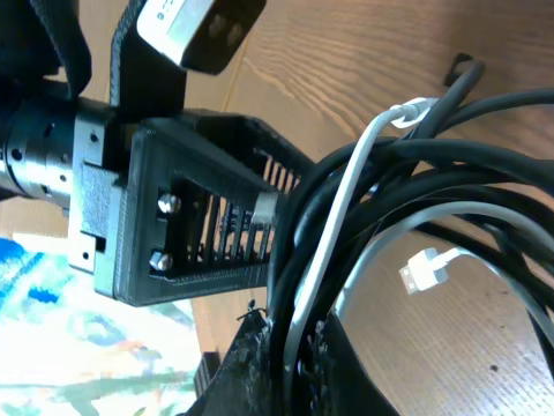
pixel column 305, row 272 depth	89 millimeters
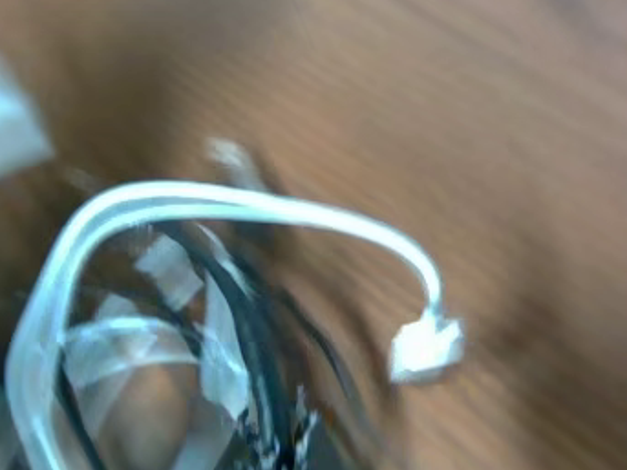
pixel column 125, row 352 depth	236 millimeters
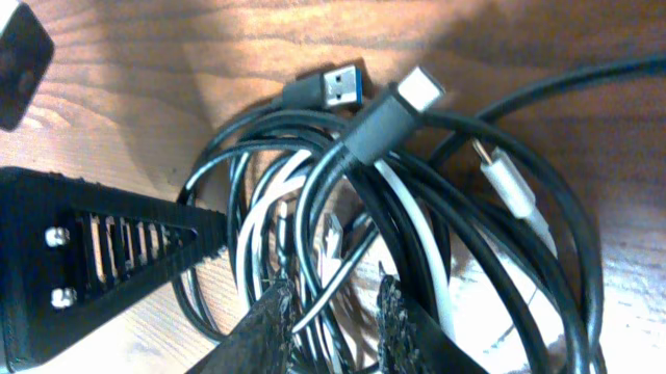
pixel column 222, row 99 depth	154 millimeters
